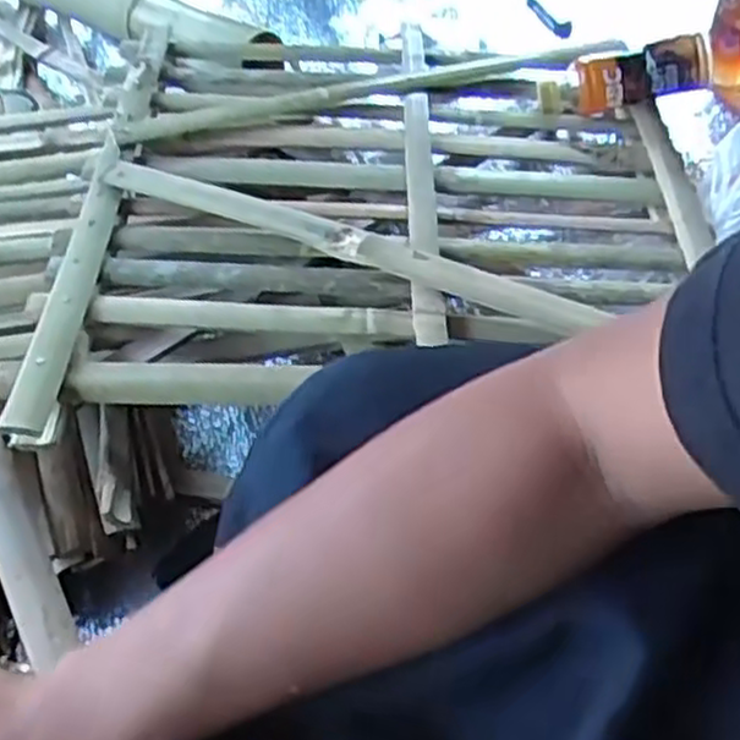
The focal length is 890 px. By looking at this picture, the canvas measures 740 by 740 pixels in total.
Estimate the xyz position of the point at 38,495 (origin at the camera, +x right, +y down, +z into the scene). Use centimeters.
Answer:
(-20.9, 8.0, 56.0)

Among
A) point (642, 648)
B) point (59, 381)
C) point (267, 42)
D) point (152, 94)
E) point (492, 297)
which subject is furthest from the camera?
point (267, 42)

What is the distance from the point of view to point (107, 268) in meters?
0.636

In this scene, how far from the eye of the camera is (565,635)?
0.315m

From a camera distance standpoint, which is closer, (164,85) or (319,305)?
(319,305)

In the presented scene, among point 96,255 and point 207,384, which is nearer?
point 207,384

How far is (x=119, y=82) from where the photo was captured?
77.7cm

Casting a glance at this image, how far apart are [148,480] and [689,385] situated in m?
0.424

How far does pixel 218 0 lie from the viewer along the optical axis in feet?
3.430

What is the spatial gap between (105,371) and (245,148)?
0.277 meters

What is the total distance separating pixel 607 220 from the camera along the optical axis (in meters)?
0.721

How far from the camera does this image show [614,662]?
0.311m

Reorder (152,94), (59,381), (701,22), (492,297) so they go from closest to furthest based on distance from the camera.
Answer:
(59,381) < (492,297) < (152,94) < (701,22)

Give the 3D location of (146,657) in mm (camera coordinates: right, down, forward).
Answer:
(-81, 104, 320)

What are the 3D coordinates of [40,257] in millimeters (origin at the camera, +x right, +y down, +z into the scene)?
(-239, -82, 650)

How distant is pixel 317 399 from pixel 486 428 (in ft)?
0.363

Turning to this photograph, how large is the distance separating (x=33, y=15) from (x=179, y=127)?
474 millimetres

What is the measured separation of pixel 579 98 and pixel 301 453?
54.7 cm

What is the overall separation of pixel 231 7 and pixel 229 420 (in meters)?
0.585

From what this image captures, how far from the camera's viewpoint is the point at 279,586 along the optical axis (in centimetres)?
32.3

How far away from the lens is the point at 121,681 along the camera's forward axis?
31.7cm

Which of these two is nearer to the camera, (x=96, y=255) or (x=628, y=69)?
(x=96, y=255)

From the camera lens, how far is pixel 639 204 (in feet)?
2.407
